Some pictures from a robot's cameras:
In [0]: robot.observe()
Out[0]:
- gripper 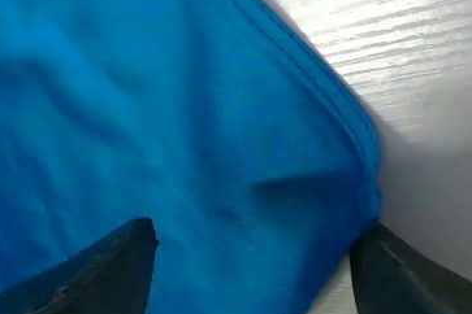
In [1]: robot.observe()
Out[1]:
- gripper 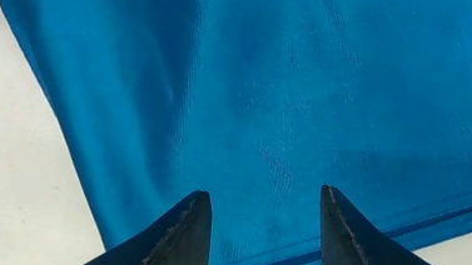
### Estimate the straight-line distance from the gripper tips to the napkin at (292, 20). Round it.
10 cm

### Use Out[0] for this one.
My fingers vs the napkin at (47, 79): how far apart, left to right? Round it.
8 cm left

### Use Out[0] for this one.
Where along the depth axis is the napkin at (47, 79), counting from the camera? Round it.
20 cm

